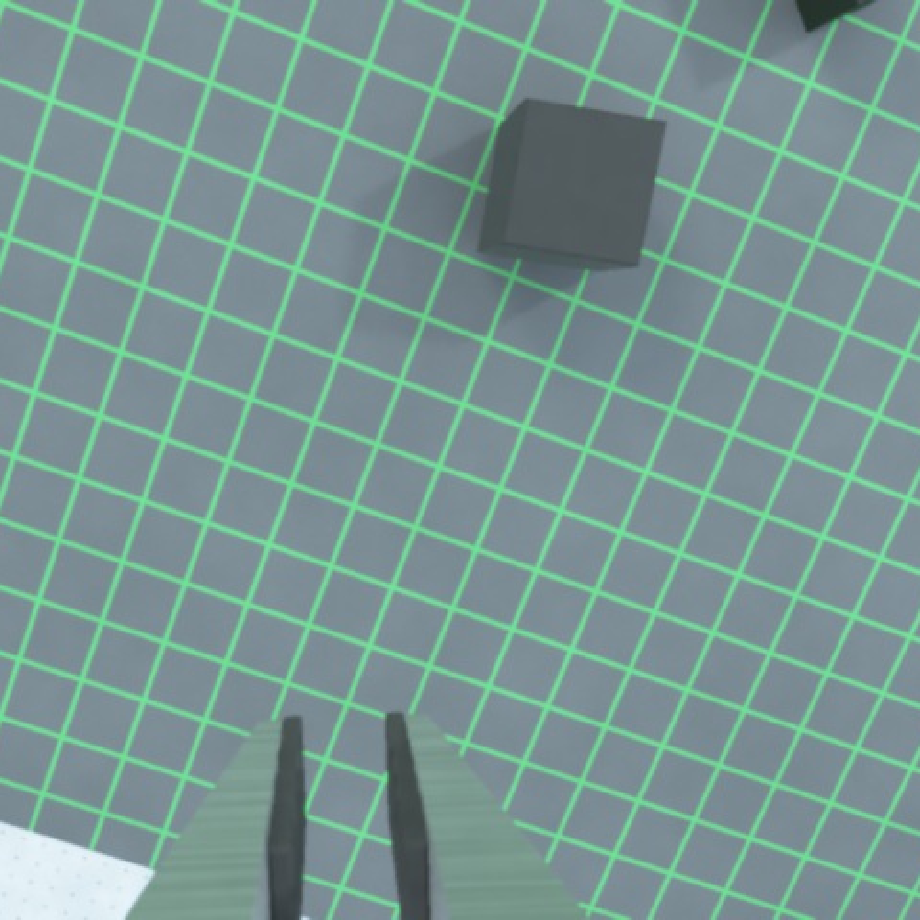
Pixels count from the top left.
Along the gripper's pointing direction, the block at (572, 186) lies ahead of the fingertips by 0.075 m.
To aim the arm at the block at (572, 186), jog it 0.047 m right and 0.087 m up.
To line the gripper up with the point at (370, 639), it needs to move 0.008 m right.
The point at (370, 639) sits 0.234 m from the camera.
